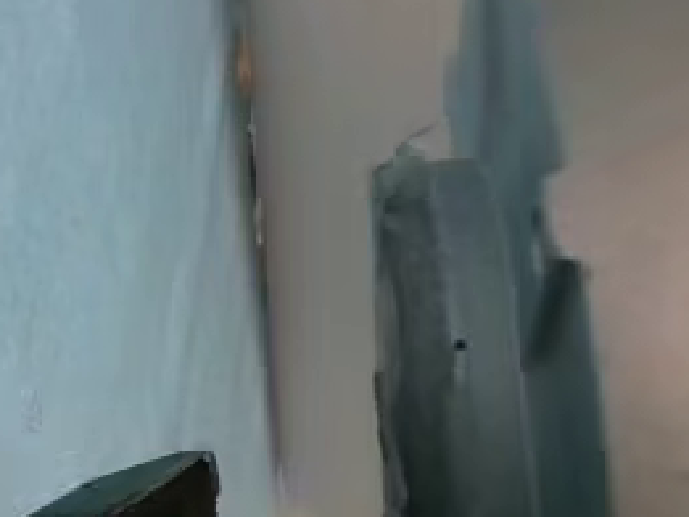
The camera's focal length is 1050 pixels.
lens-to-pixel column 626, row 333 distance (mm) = 62
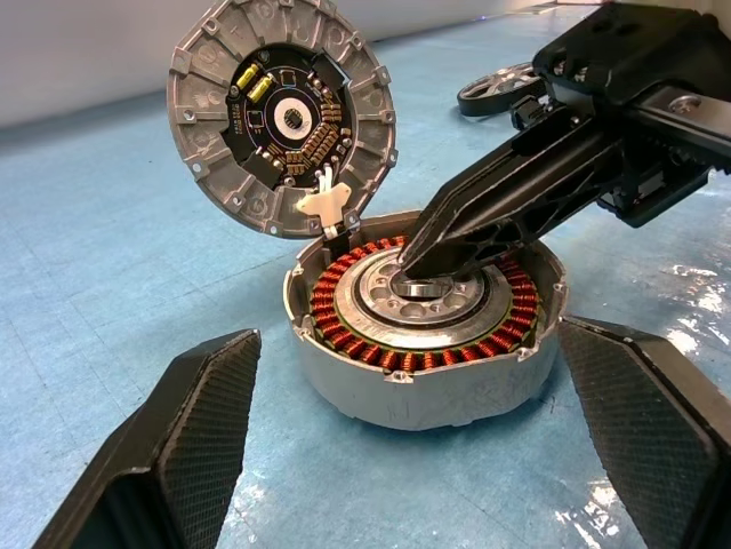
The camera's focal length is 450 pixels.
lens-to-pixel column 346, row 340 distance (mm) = 141
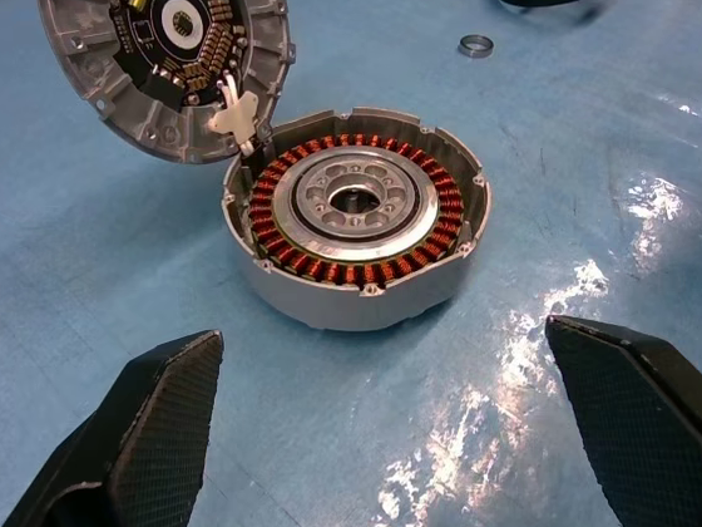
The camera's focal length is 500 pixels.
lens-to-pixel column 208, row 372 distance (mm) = 96
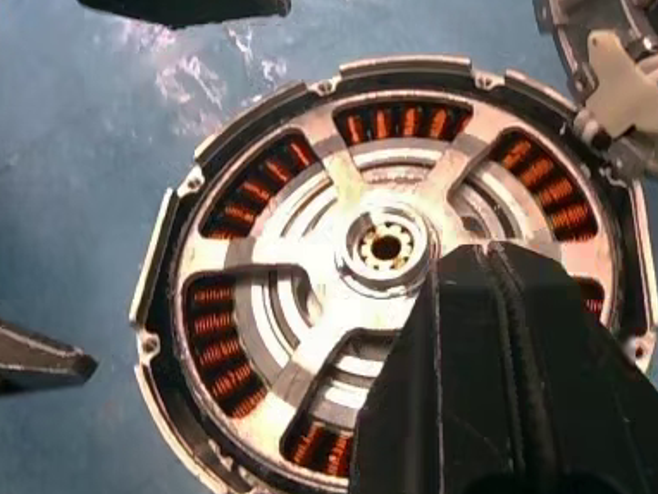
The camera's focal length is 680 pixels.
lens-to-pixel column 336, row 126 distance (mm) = 146
